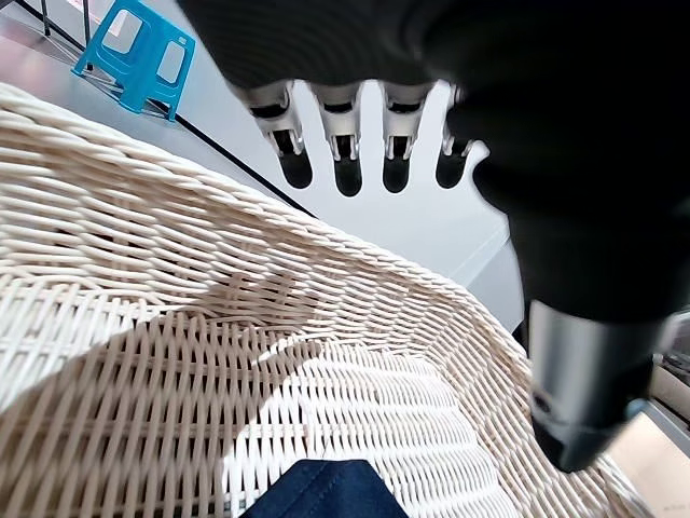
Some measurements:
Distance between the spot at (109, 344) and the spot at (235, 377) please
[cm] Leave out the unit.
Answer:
5.4
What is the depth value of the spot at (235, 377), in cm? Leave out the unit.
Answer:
16.5
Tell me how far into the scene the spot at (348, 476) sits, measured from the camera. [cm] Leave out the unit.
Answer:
13.2
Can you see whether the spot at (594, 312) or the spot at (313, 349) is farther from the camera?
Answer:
spot at (313, 349)
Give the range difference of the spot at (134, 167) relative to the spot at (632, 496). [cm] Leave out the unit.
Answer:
-5.9
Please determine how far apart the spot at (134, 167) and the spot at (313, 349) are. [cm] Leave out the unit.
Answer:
13.3
